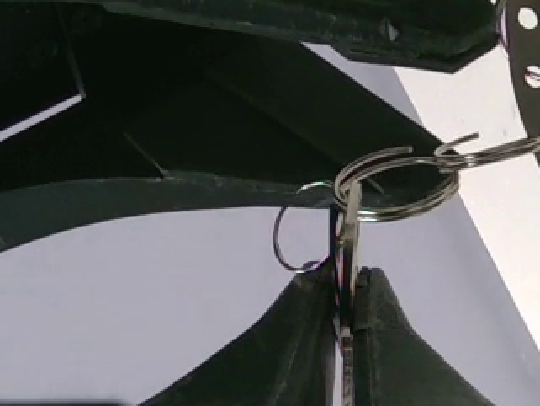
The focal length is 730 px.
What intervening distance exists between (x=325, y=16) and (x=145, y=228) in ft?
2.11

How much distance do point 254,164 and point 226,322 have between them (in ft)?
1.90

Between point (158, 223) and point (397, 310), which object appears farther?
point (158, 223)

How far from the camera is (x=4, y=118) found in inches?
6.92

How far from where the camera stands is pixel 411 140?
0.16 m

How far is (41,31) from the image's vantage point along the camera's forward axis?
0.17 m

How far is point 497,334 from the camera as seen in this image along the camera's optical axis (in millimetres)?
732

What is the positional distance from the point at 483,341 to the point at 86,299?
39.5 cm

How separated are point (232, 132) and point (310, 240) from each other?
59.7 cm

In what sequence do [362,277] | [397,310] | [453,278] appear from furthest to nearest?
[453,278], [362,277], [397,310]

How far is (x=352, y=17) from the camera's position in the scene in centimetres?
11.8

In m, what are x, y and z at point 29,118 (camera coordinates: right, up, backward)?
(-0.056, 0.020, -0.180)

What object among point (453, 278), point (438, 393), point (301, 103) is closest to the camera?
point (438, 393)

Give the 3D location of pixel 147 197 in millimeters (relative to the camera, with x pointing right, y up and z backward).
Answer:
(-26, 1, -166)

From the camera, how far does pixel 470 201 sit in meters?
0.71

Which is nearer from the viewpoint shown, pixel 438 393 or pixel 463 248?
pixel 438 393

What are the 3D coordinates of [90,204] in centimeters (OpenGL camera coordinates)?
(-3.9, 0.0, -16.9)

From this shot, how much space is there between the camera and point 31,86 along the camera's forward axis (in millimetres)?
174

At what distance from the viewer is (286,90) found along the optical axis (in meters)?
0.17

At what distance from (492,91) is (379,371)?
52.3 centimetres

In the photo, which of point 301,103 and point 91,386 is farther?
point 91,386

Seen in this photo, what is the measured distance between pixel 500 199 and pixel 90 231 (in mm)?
396

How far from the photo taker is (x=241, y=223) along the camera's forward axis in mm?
754
